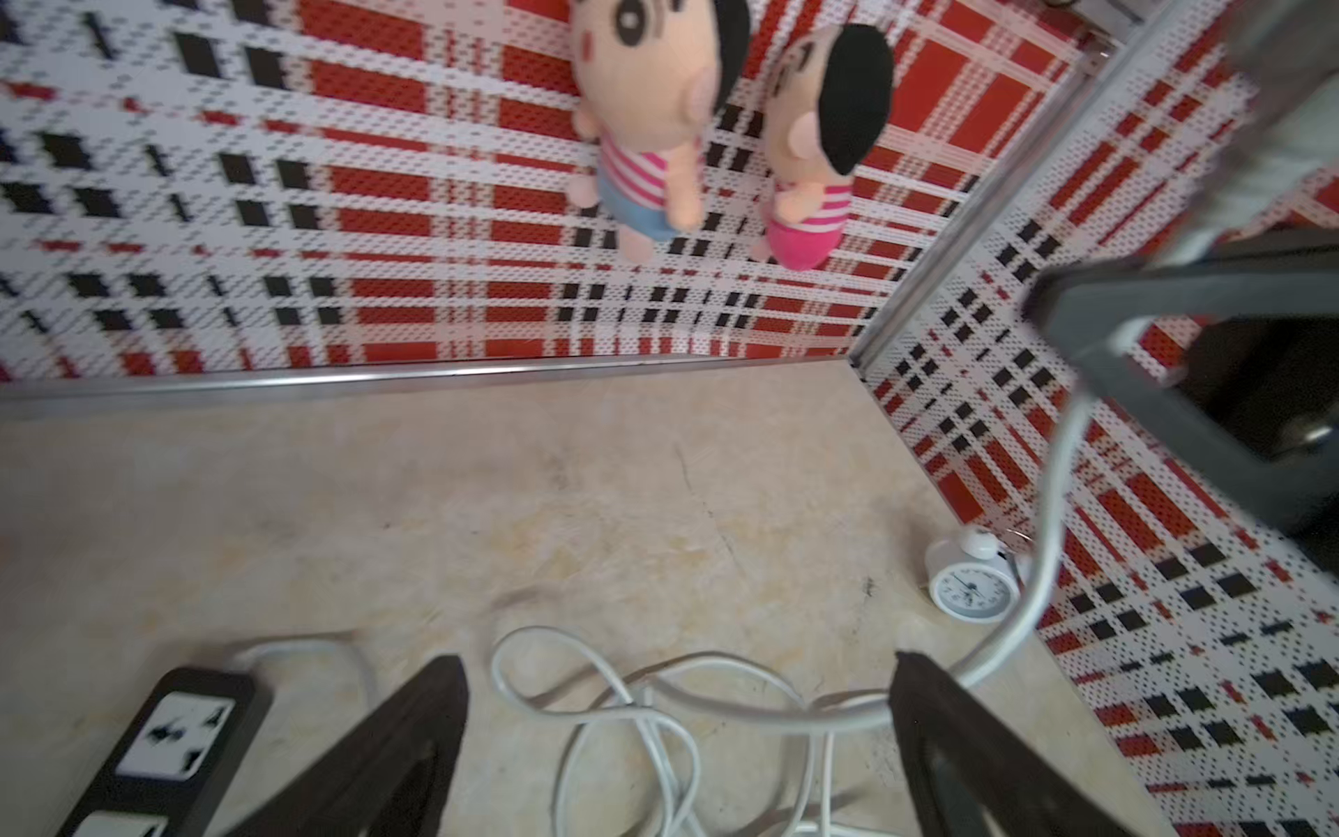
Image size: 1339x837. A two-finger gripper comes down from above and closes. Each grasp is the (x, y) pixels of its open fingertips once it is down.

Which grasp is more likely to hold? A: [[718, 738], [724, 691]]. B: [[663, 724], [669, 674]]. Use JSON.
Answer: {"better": "A", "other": "slips"}

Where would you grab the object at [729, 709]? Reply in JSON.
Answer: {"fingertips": [[698, 733], [703, 684]]}

